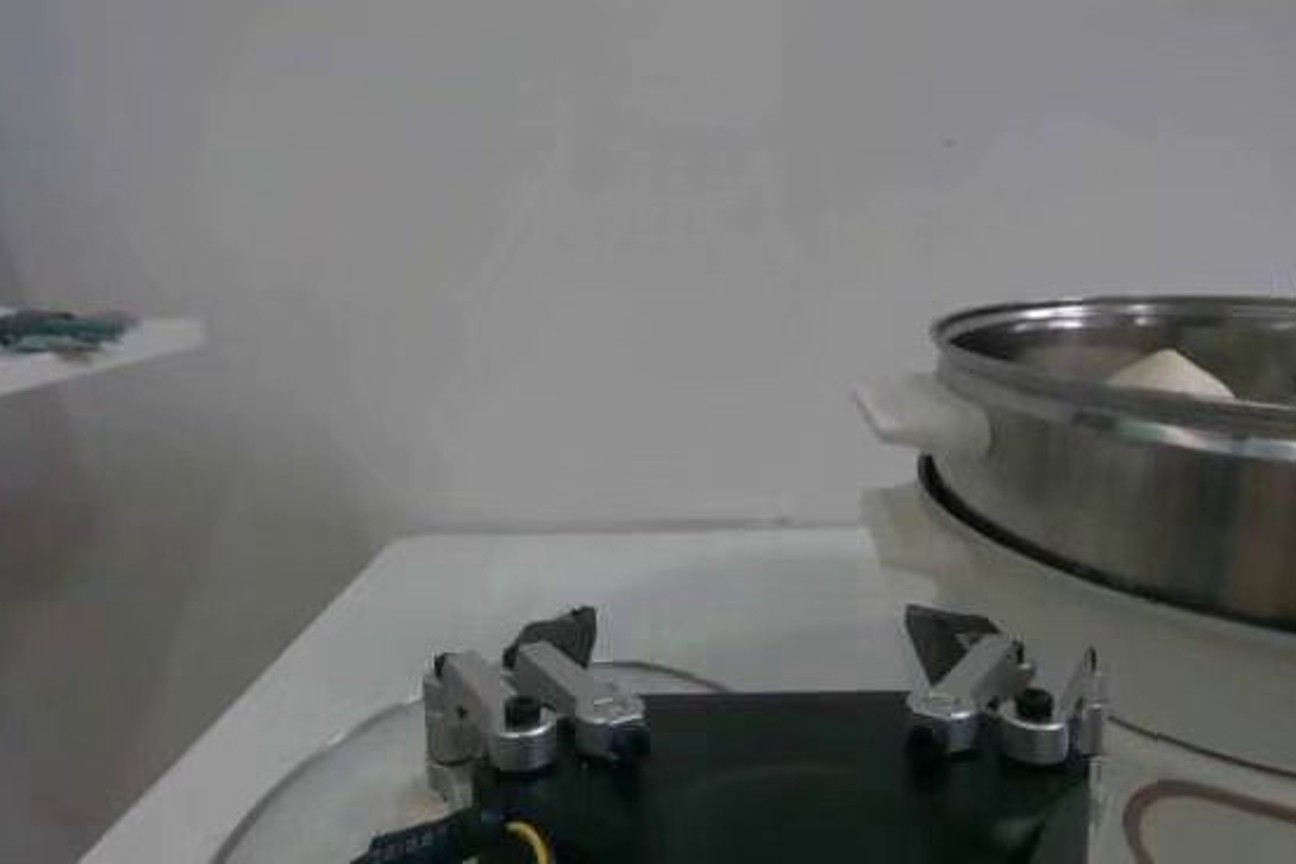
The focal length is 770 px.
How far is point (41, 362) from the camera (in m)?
0.427
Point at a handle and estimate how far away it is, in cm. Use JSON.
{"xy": [919, 414], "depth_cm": 32.8}
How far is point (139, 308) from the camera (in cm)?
66.2
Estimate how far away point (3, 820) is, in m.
0.824
